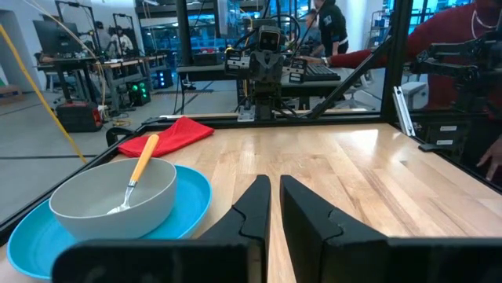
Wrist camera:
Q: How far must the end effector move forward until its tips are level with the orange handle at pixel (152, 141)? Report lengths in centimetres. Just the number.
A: 31.6
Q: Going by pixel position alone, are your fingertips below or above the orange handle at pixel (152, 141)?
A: below
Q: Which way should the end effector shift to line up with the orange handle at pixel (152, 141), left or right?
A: left
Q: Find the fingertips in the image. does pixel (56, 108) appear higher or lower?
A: higher
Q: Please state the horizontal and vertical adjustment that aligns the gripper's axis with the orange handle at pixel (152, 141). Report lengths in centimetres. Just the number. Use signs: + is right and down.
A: -18.5, 8.9
